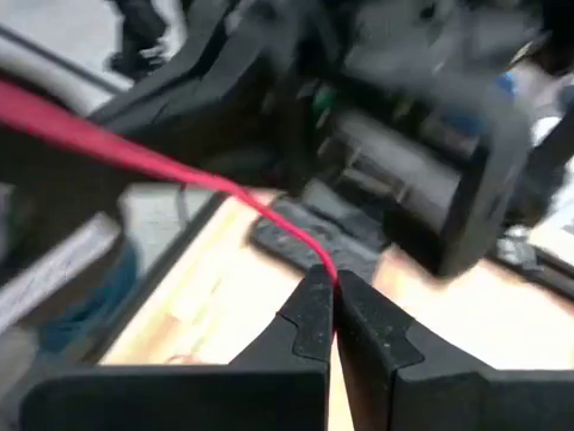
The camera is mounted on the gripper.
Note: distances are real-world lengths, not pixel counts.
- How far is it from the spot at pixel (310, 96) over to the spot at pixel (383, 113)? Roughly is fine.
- Best guess: 2 centimeters.
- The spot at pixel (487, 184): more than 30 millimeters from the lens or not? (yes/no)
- Yes
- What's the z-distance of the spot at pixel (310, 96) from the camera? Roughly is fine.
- It's about 12 centimeters away.
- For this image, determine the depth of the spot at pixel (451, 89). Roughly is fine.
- 8 centimeters, roughly.
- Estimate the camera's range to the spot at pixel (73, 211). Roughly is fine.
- The spot at pixel (73, 211) sits about 11 centimeters away.
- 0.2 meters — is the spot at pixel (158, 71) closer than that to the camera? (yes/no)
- Yes
